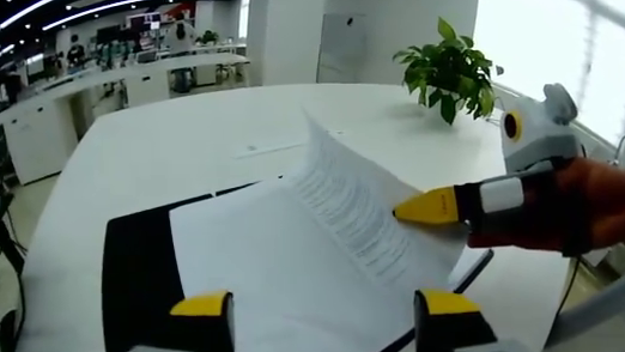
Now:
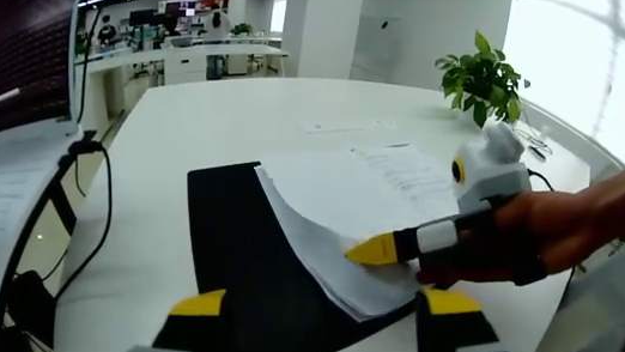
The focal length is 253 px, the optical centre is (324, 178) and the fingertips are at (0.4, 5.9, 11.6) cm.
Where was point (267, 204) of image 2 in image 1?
[173, 257]
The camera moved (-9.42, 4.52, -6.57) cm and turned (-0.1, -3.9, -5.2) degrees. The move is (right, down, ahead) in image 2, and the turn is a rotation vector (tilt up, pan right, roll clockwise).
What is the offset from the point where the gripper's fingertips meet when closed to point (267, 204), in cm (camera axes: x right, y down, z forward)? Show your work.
Same point in image 1: (173, 257)
Lens distortion: too large to triangulate
Depth ≈ 33.2 cm
Right of the camera = (x - centre x) × depth / focal length = (267 - 324) × 33.2 / 253 = -7.5 cm
Down from the camera = (y - centre y) × depth / focal length = (204 - 178) × 33.2 / 253 = 3.4 cm
From the fingertips = (right, down, depth) - fingertips = (-7.5, 3.4, 33.2) - (0.4, 5.9, 11.6) = (-7.9, -2.5, 21.6) cm
Between the fingers? no
